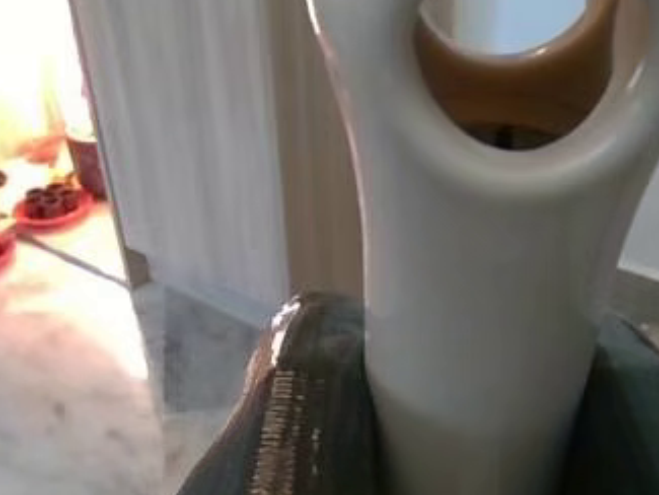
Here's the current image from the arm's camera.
Looking at the cream broom handle at 524,301 and point 74,13, what sits nearer the lens is the cream broom handle at 524,301.
The distance from the camera to point 264,13 is 100.7 cm.
Point 134,388 has a depth from the camera of 127.6 cm.
Of point 465,378 and point 142,443, the lower depth value goes to point 465,378.
The depth of point 203,116 is 116.6 cm.
In camera coordinates, point 195,149 has a depth of 121.3 cm.
A string stretched from the cream broom handle at 524,301 to point 142,443 would measure 117.9 cm.
